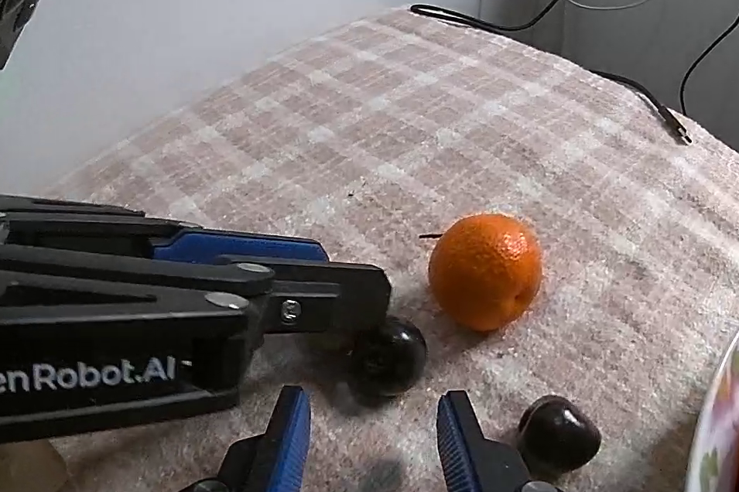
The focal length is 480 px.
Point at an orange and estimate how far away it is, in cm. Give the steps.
Pixel: (487, 263)
Endpoints: (459, 323), (512, 217)
Size in pixels = √((512 - 459)² + (323 - 217)²) = 119 px
True size ≈ 3.8 cm
Distance = focal length × true size / size in pixels = 480 × 3.8 / 119 = 15.3 cm
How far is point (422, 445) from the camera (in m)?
0.135
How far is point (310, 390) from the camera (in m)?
0.147
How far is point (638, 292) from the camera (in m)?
0.160
